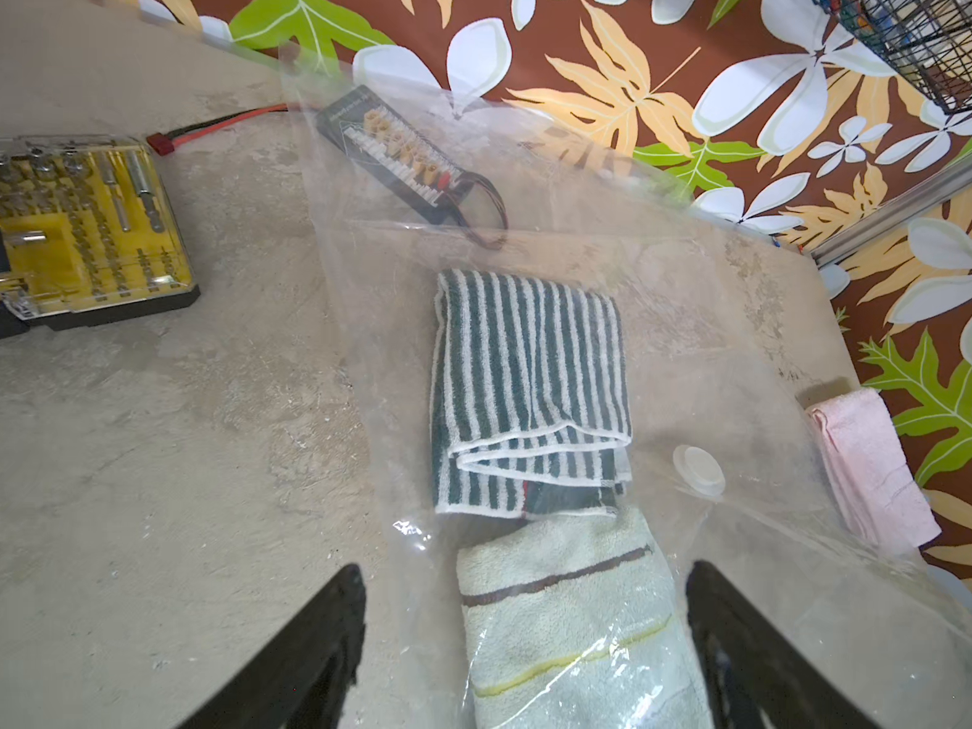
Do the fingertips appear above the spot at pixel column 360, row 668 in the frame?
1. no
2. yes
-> 2.
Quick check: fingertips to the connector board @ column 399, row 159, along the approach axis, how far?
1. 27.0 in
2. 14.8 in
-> 2.
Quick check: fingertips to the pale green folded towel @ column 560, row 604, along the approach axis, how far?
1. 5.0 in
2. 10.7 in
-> 1.
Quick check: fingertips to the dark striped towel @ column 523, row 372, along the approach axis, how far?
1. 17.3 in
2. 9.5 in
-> 2.
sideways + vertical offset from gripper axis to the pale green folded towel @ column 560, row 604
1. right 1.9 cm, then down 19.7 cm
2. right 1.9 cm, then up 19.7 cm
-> 1.
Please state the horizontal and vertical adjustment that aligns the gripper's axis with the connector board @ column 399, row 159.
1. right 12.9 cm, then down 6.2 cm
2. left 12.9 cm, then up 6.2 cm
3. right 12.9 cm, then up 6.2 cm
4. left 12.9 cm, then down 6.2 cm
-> 2.
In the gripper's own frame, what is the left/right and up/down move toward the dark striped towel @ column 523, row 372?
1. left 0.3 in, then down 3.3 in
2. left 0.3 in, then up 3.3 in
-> 1.
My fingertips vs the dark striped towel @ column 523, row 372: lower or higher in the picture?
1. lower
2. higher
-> 1.
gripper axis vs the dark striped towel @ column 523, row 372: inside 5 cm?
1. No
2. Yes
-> 1.
